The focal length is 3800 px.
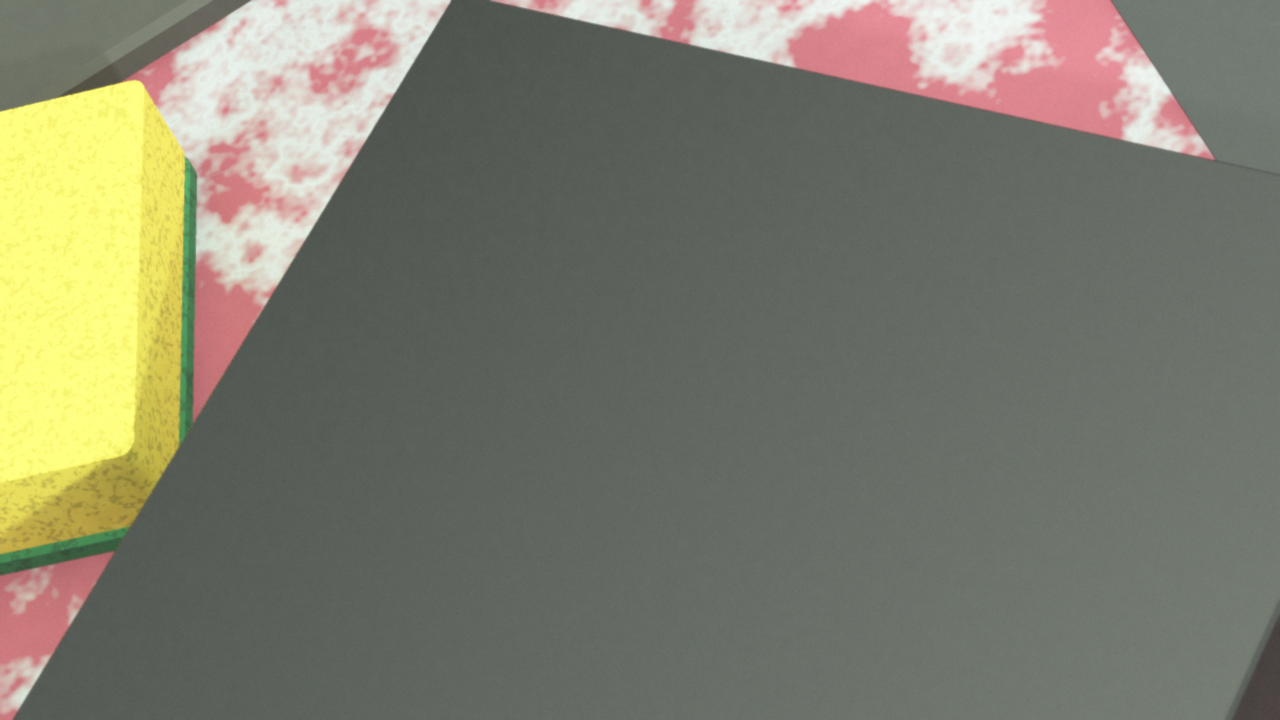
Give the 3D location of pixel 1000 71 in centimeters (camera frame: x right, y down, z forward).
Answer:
(7.1, -5.7, 74.6)

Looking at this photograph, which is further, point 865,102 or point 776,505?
point 865,102

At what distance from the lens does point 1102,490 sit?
24.74 inches

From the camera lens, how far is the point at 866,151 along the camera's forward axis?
68.4 cm

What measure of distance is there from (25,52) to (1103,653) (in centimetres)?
30.9

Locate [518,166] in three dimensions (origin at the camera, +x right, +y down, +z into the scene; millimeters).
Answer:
(-23, -36, 705)

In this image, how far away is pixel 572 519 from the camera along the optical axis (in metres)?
0.656

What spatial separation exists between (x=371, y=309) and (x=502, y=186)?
1.33 inches

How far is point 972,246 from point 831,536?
0.062 metres

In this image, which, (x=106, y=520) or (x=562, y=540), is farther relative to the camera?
(x=106, y=520)

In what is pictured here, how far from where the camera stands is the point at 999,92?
29.26 inches

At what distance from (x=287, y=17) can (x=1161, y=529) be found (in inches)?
10.53

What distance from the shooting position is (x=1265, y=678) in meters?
0.608

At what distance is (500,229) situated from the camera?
69.8cm

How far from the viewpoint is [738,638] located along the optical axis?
63.2 centimetres

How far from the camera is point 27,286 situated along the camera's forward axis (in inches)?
29.22

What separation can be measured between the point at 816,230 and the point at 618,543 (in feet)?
0.230

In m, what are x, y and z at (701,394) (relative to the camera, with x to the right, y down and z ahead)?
(0.011, 0.006, 0.663)

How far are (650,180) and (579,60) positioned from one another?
3.5 centimetres

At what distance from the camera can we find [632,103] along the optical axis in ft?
2.316
